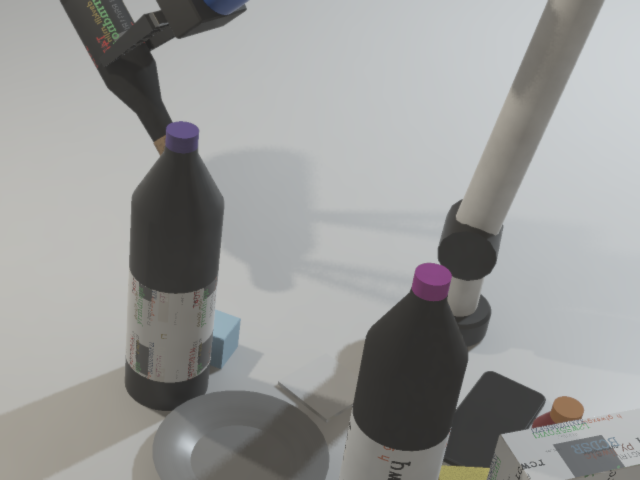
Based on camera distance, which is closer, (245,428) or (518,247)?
(245,428)

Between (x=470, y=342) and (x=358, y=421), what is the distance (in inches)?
14.57

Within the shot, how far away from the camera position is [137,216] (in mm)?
1129

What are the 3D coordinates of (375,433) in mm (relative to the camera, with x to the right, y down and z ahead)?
(47, 164, 1028)

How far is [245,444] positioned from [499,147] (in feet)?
1.307

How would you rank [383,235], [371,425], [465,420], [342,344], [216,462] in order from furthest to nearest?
[383,235], [342,344], [465,420], [216,462], [371,425]

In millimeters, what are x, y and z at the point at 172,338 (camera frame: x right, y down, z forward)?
(-145, 97, 1193)

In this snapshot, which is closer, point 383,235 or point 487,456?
point 487,456

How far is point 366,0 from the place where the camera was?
212.4 centimetres

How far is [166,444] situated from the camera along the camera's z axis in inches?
46.98

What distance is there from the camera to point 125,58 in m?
1.291

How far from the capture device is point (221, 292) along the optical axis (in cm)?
141.8

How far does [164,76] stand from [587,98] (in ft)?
2.184

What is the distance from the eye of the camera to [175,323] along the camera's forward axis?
1.182m

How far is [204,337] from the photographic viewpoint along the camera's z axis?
1.217 metres

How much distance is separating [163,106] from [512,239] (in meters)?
0.516

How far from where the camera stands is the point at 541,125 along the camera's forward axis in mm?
1230

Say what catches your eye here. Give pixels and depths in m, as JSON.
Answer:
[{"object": "phone", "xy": [490, 419], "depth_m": 1.287}]
